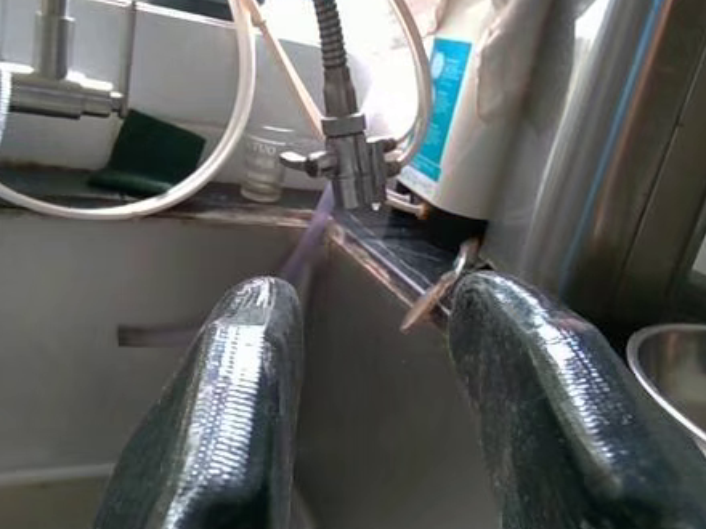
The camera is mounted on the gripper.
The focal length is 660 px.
the surface at (169, 8) z distance from camera:
49 centimetres
depth to the surface at (435, 32):
50 centimetres
sensor-to-surface at (387, 249) distance:
46 centimetres
closer one (the surface at (522, 443), the surface at (0, 329)):
The surface at (522, 443)
straight-line distance the surface at (40, 404) to the surface at (169, 8):
32 centimetres
direct distance the surface at (435, 32)–the surface at (522, 443):
48 centimetres
depth to the surface at (40, 404):
47 centimetres
sensor-to-surface at (531, 459) distance:
7 centimetres
